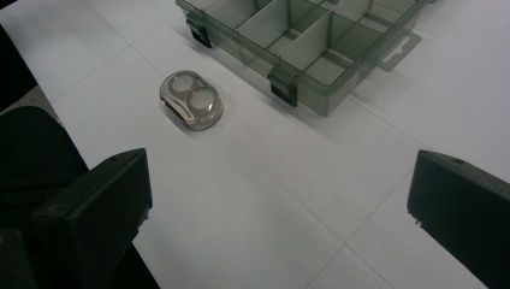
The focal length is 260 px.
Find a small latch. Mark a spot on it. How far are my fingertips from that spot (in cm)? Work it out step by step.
Where the fingertips would meet: pixel (275, 159), depth ≈ 11.2 cm
Small latch: pixel (284, 87), depth ≈ 20.3 cm
Ahead = object depth - fingertip depth = 20.3 - 11.2 = 9.1 cm
Right of the fingertips ≈ 1.4 cm
Down from the fingertips ≈ -5.0 cm
Straight-line distance = √(ahead² + right² + down²) = √(9.1² + 1.4² + (-5.0)²) = 10.5 cm
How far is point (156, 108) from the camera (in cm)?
25.1
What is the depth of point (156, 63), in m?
0.281
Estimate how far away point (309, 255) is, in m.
0.169
